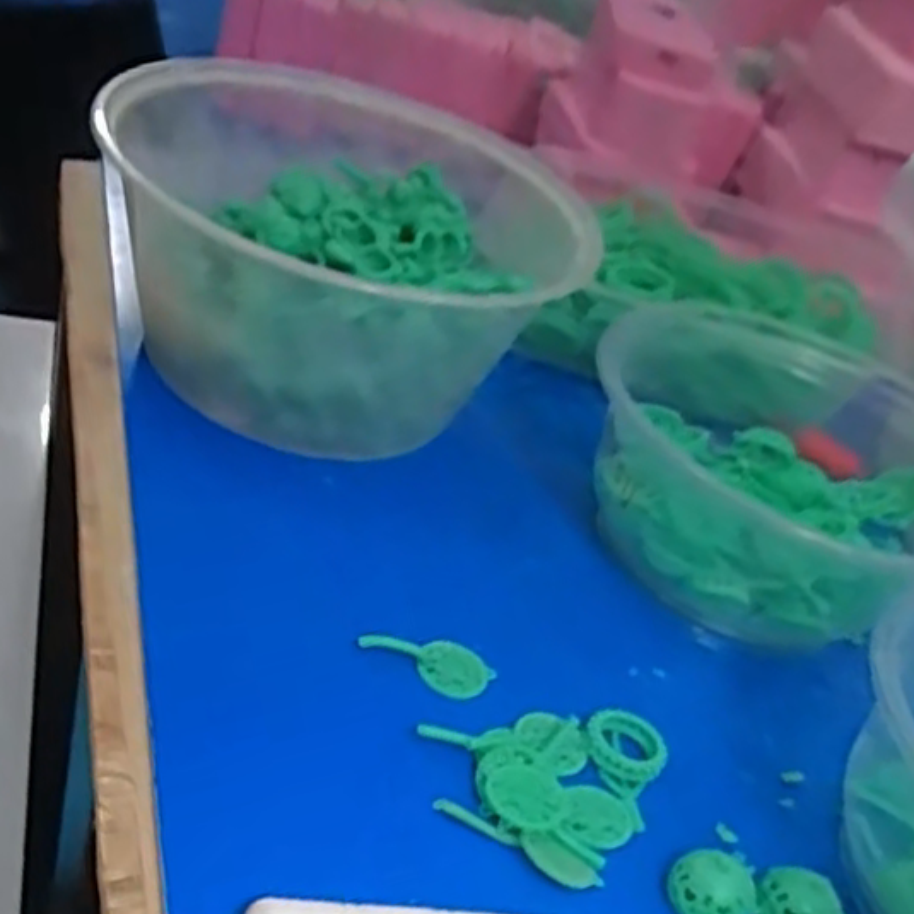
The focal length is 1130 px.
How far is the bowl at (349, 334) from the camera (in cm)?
39.4
